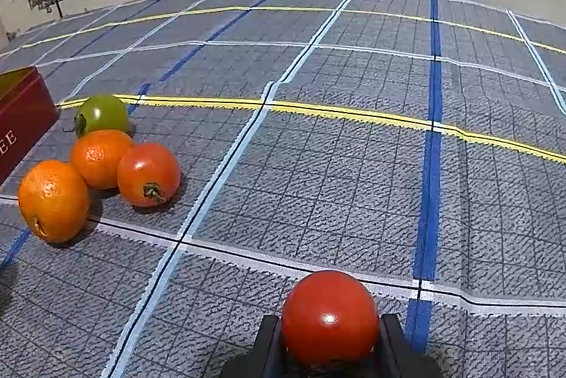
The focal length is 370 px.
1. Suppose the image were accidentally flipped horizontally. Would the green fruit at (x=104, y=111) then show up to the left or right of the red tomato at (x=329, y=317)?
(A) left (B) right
B
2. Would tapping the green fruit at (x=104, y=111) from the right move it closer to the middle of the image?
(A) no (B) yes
A
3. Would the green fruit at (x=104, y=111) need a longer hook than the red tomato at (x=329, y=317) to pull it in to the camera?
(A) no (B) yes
B
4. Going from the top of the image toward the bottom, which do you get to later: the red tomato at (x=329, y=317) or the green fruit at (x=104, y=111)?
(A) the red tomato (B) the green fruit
A
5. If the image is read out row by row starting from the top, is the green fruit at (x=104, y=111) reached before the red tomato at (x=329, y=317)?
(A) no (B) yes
B
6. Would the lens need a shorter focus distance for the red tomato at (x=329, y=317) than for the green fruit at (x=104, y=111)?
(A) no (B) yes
B
